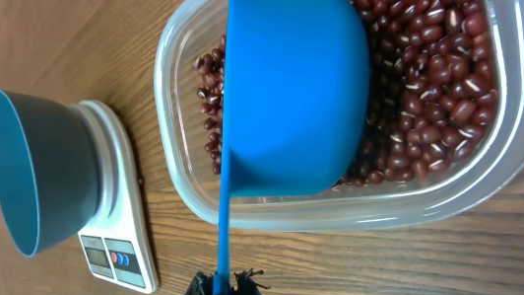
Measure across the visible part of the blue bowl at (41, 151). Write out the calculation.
True span ≈ 13.8 cm
Opposite edges: (29, 96), (60, 241)
Apparent span = sqrt((60 - 29)^2 + (241 - 96)^2) = 148 px
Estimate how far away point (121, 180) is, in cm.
33.0
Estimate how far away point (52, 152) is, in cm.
27.3
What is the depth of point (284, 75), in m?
0.108
